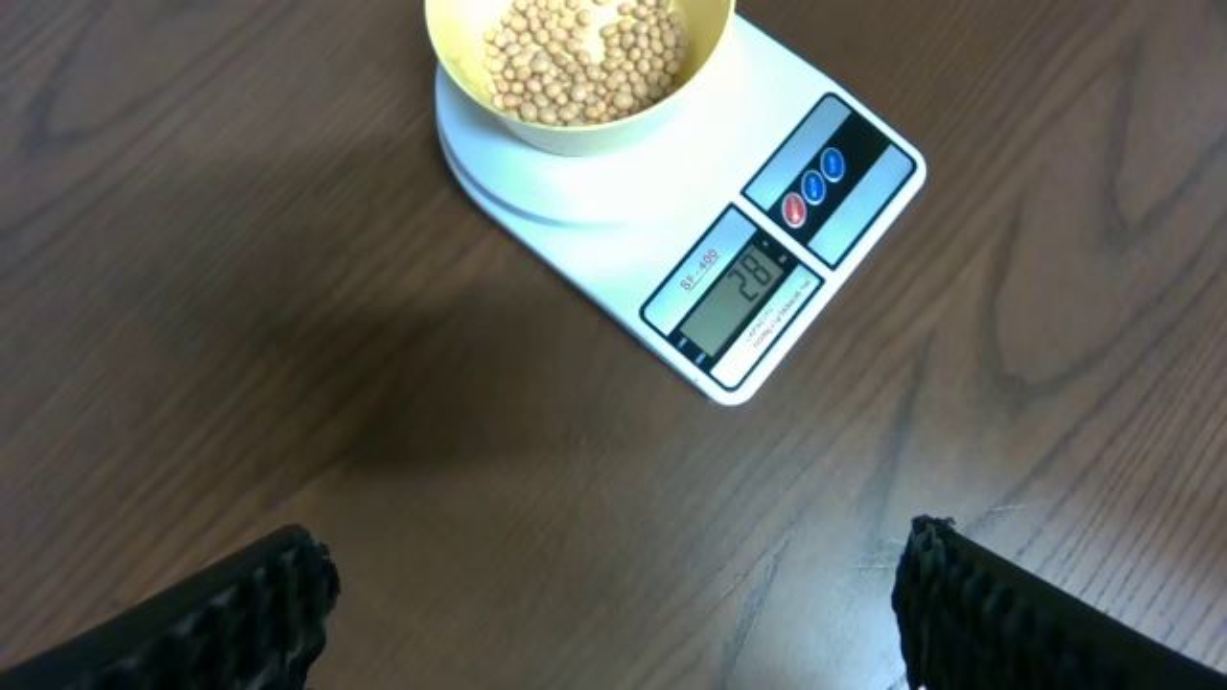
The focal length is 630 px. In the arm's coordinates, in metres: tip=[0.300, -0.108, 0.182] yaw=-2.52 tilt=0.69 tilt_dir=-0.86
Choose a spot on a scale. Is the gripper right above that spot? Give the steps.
Scale: pixel (710, 229)
Going straight down, the gripper lands at: (642, 516)
Gap right in the picture ≈ 0.031 m
Gap up in the picture ≈ 0.127 m
Picture right, in the arm's axes = (cos(yaw), sin(yaw)) = (cos(-2.52), sin(-2.52)) = (-0.813, -0.582)
Picture up, in the arm's axes = (-sin(yaw), cos(yaw)) = (0.582, -0.813)
Move = gap right × picture right + gap up × picture up = 0.031 × (-0.813, -0.582) + 0.127 × (0.582, -0.813) = (0.049, -0.121) m
New position = tip + move = (0.300, -0.108) + (0.049, -0.121) = (0.349, -0.229) m
Length of the move = √(0.049² + (-0.121)²) = 0.131 m
Lined up (within 0.02 m)? 0.131 ≥ 0.02, so no
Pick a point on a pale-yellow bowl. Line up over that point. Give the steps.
Pale-yellow bowl: pixel (466, 66)
Going straight down, the gripper lands at: (642, 516)
Gap right in the picture ≈ -0.070 m
Gap up in the picture ≈ 0.179 m
Picture right, in the arm's axes = (cos(yaw), sin(yaw)) = (cos(-2.52), sin(-2.52)) = (-0.813, -0.582)
Picture up, in the arm's axes = (-sin(yaw), cos(yaw)) = (0.582, -0.813)
Move = gap right × picture right + gap up × picture up = -0.070 × (-0.813, -0.582) + 0.179 × (0.582, -0.813) = (0.161, -0.105) m
New position = tip + move = (0.300, -0.108) + (0.161, -0.105) = (0.461, -0.213) m
Length of the move = √(0.161² + (-0.105)²) = 0.192 m
Lined up before moving (within 0.02 m)? 0.192 ≥ 0.02, so no
